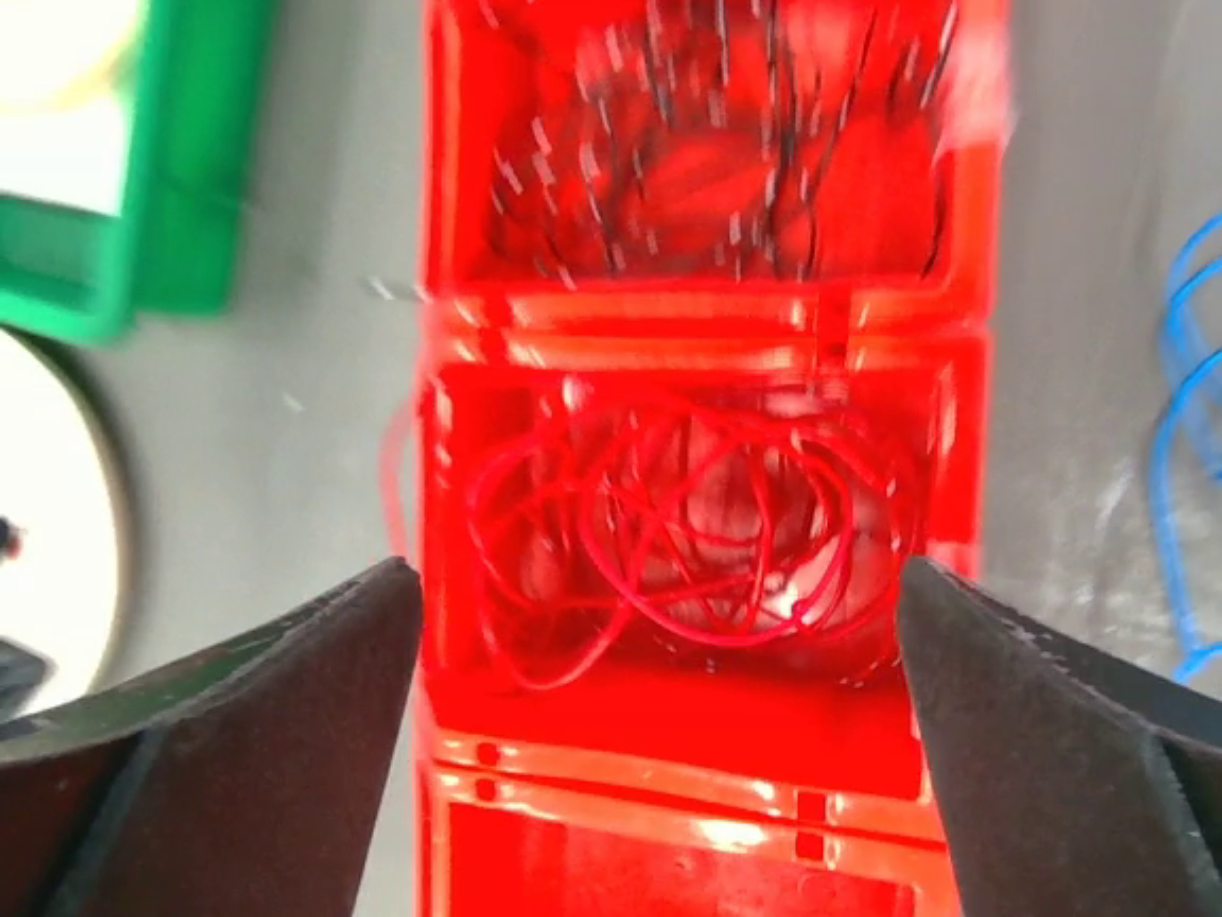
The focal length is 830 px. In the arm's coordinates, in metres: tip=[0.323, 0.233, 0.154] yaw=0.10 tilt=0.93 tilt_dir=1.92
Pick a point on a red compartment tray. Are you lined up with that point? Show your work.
Red compartment tray: at (539, 873)
Spot straight below the gripper: (786, 530)
Error right in the picture: about -0.094 m
Error up in the picture: about -0.131 m
Picture right, in the arm's axes = (cos(yaw), sin(yaw)) = (cos(0.10), sin(0.10)) = (0.995, 0.100)
Picture up, in the arm's axes = (-sin(yaw), cos(yaw)) = (-0.100, 0.995)
Move = error right * picture right + error up * picture up = -0.094 * (0.995, 0.100) + (-0.131) * (-0.100, 0.995) = (-0.080, -0.140) m
New position = tip + move = (0.323, 0.233) + (-0.080, -0.140) = (0.243, 0.093) m
Distance to move = sqrt((-0.080)^2 + (-0.140)^2) = 0.161 m
Lined up (within 0.02 m)? 0.161 >= 0.02, so no
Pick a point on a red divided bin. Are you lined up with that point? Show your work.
Red divided bin: at (609, 189)
Spot straight below the gripper: (786, 530)
Error right in the picture: about -0.060 m
Error up in the picture: about 0.117 m
Picture right, in the arm's axes = (cos(yaw), sin(yaw)) = (cos(0.10), sin(0.10)) = (0.995, 0.100)
Picture up, in the arm's axes = (-sin(yaw), cos(yaw)) = (-0.100, 0.995)
Move = error right * picture right + error up * picture up = -0.060 * (0.995, 0.100) + 0.117 * (-0.100, 0.995) = (-0.071, 0.110) m
New position = tip + move = (0.323, 0.233) + (-0.071, 0.110) = (0.252, 0.343) m
Distance to move = sqrt((-0.071)^2 + 0.110^2) = 0.131 m
Lined up (within 0.02 m)? 0.131 >= 0.02, so no
